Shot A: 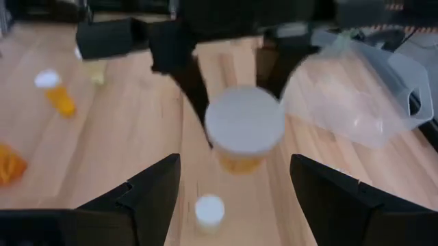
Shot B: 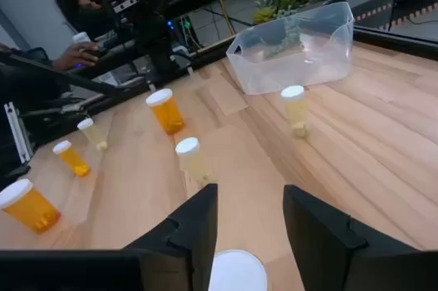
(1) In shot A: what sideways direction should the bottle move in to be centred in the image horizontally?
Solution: right
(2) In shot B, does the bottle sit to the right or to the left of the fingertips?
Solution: right
